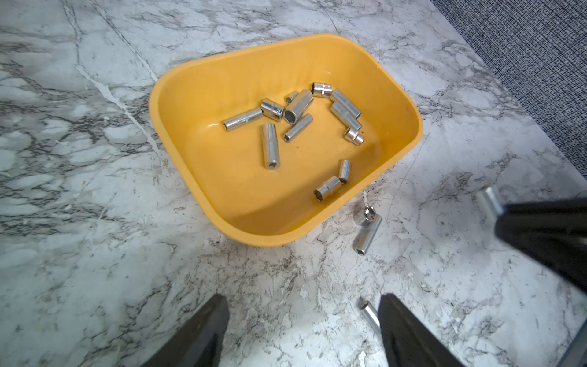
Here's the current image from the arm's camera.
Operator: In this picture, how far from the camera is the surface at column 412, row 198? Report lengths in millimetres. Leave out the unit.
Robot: 254
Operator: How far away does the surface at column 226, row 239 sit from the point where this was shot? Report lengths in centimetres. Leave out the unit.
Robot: 17.9
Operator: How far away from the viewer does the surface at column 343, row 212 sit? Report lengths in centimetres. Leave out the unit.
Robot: 22.0
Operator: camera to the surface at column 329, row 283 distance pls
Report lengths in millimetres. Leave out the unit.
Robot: 188
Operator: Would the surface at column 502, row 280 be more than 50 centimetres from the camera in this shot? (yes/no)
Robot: No
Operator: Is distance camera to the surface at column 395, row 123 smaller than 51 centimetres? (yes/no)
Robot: Yes
